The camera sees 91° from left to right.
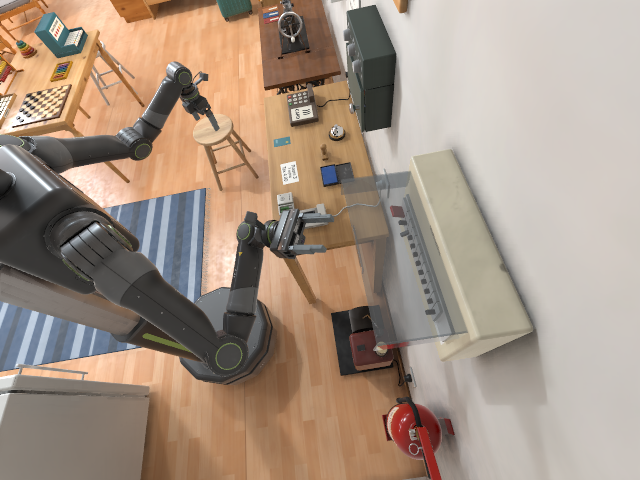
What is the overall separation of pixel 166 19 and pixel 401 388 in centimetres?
483.4

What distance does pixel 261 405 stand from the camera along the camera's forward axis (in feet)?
5.780

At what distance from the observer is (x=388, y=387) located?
1718 millimetres

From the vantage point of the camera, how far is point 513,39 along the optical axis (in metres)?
0.342

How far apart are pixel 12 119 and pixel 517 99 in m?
3.022

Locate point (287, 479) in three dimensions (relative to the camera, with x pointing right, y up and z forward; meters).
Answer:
(-0.164, -1.210, 1.588)

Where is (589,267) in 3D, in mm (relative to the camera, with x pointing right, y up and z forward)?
(253, -26, 295)

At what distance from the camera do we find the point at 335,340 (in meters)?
1.852

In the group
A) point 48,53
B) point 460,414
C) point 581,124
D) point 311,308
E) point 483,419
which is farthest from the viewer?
point 48,53

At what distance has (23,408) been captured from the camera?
114.8 cm

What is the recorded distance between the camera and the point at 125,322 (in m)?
1.046

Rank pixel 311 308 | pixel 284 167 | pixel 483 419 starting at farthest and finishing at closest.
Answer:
1. pixel 311 308
2. pixel 284 167
3. pixel 483 419

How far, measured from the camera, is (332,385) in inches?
69.30

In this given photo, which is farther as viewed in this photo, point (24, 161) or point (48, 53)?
point (48, 53)

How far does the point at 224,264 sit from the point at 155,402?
0.911 meters

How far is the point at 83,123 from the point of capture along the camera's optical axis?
3.184 metres

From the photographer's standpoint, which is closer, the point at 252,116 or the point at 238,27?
the point at 252,116

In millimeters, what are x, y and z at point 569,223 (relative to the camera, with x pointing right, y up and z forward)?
(246, 16, 310)

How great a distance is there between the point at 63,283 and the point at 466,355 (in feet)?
2.881

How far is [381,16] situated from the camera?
2.802ft

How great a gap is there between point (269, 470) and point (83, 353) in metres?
1.416

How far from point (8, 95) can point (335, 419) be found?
10.296 ft

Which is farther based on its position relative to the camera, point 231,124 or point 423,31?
point 231,124
